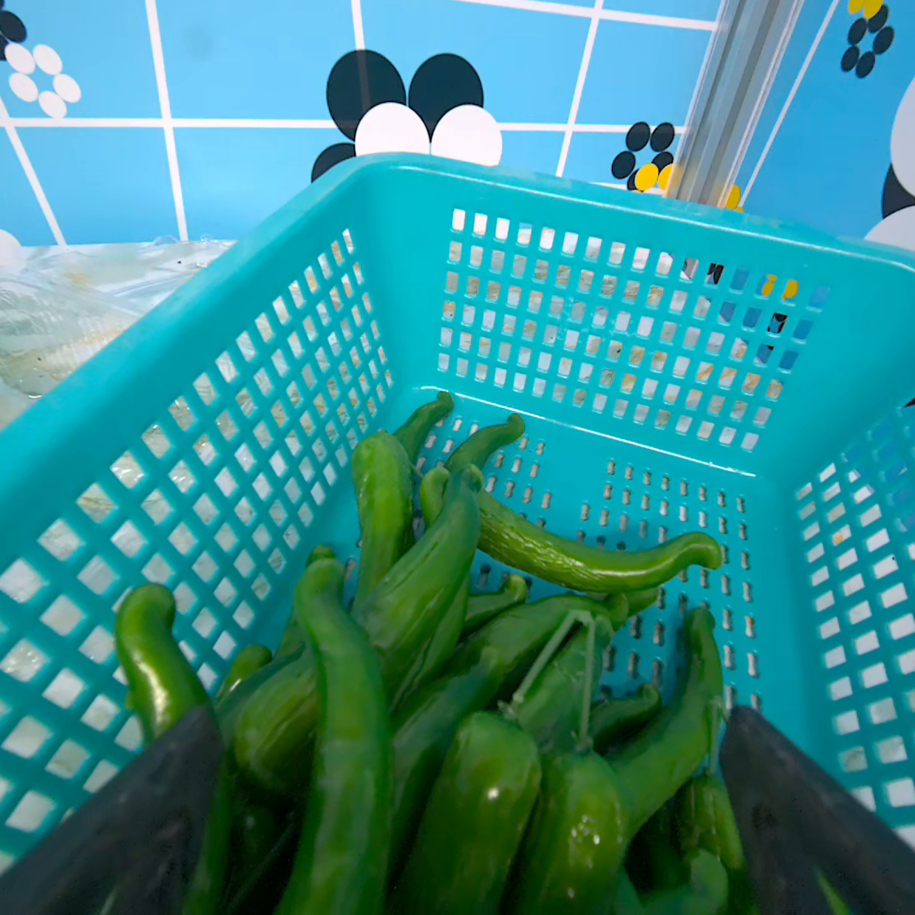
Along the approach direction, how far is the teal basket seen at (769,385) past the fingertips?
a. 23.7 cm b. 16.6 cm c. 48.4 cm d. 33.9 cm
b
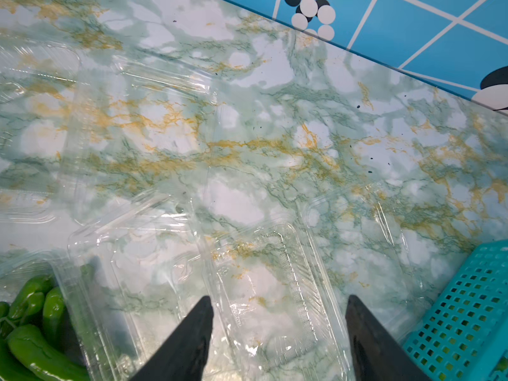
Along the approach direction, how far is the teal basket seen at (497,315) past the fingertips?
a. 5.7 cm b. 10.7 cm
a
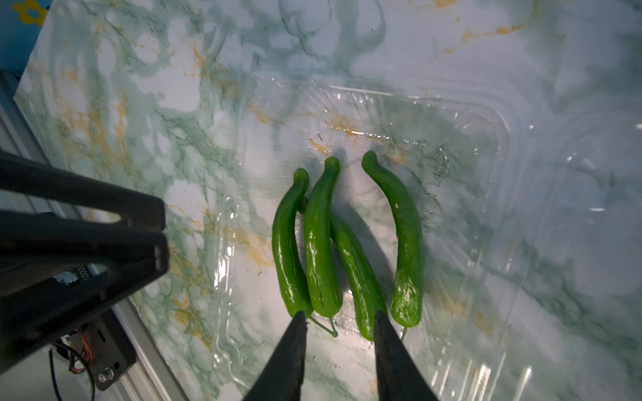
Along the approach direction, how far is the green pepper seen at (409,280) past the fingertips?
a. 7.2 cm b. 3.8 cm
b
